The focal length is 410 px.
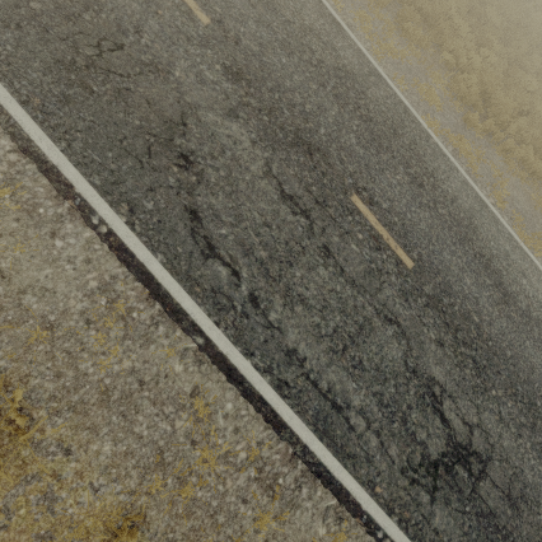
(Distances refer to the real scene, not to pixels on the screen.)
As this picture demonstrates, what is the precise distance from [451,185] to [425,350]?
410 centimetres

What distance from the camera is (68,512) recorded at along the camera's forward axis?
4.69 m

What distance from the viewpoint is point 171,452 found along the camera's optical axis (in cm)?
528

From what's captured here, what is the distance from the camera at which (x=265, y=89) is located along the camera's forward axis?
715cm

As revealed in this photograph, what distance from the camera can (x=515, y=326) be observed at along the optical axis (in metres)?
8.65

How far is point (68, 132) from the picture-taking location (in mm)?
5460

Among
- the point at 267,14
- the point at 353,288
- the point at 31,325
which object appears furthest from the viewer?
the point at 267,14

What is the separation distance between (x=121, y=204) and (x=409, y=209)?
5486 mm

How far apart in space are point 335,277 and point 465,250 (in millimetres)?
3633

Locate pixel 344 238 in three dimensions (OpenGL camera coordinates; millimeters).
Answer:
(1297, 598, -7088)

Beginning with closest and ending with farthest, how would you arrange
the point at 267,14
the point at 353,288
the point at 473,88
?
the point at 353,288 → the point at 267,14 → the point at 473,88

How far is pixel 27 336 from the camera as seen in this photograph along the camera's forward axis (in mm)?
4881

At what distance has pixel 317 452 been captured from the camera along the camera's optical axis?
236 inches

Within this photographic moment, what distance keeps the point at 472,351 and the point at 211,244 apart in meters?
5.39

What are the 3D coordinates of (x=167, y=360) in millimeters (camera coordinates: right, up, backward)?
(-1334, -1131, -5508)

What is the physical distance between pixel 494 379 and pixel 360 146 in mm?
5177

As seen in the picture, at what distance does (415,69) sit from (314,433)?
9.29 meters

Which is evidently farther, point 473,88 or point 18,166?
point 473,88

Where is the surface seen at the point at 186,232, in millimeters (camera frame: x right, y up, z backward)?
(-1202, 583, -5859)

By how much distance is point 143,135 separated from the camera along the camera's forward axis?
590cm

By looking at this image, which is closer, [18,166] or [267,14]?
[18,166]

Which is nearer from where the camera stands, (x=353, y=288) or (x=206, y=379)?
(x=206, y=379)

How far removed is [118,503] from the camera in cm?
492
